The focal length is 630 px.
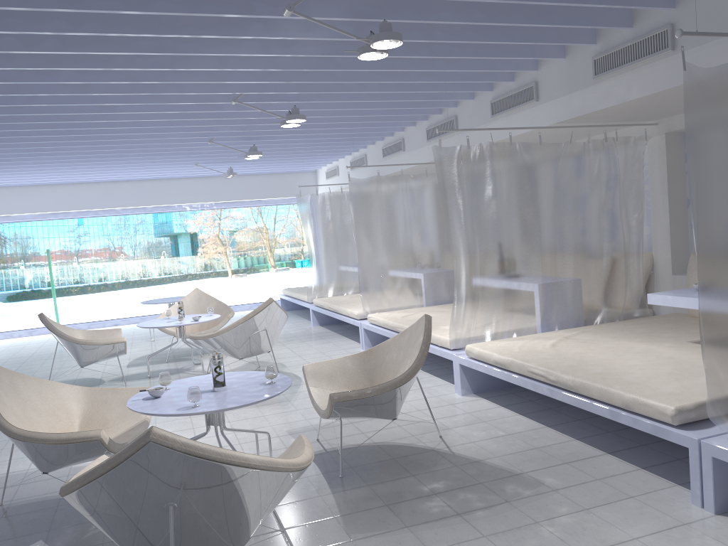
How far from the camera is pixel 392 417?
353 cm

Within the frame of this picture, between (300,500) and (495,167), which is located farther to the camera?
(495,167)

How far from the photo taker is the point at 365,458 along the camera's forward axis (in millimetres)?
3579

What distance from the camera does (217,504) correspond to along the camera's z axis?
2045 mm

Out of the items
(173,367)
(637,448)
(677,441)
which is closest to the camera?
(677,441)

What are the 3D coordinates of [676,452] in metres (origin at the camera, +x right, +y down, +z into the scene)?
(1.63, 0.94, 3.29)

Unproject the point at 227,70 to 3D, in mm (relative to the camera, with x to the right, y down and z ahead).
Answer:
(-932, -1390, 4316)

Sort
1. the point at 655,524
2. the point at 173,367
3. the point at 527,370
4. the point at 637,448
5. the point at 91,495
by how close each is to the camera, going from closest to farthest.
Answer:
the point at 91,495, the point at 655,524, the point at 637,448, the point at 527,370, the point at 173,367

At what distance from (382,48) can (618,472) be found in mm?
2476

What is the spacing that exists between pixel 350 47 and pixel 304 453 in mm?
2879

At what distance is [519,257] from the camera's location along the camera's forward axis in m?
4.90

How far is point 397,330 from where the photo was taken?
586 centimetres

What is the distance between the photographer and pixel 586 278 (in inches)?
199

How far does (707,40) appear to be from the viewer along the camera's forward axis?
141 inches

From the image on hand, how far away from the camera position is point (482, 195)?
475 centimetres

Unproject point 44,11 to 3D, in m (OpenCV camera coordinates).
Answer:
(-1.67, -1.37, 3.30)

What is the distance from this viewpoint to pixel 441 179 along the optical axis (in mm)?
4665

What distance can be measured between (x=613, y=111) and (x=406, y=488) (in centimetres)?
313

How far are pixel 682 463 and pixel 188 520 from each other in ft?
7.98

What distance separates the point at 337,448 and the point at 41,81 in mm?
3118

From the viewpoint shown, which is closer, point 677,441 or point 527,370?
point 677,441

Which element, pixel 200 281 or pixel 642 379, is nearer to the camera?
pixel 642 379

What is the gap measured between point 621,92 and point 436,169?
1.34 meters
